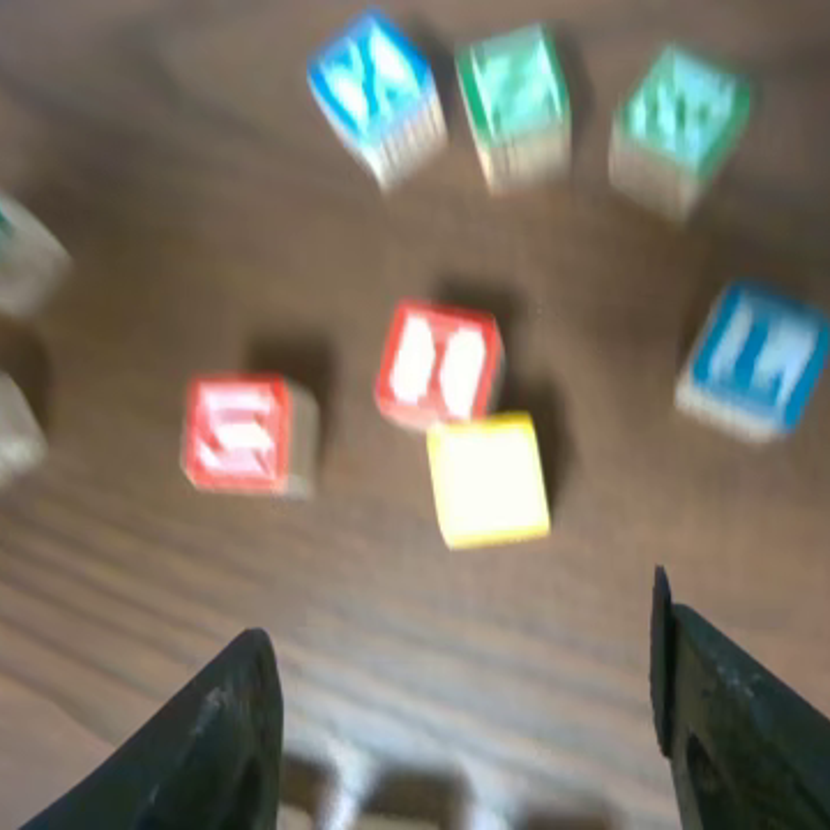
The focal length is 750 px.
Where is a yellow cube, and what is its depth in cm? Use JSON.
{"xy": [483, 450], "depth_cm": 21.0}
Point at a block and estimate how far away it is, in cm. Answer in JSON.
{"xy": [370, 72], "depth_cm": 23.2}
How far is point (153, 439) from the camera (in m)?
0.258
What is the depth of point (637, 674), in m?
0.224
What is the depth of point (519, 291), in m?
0.246
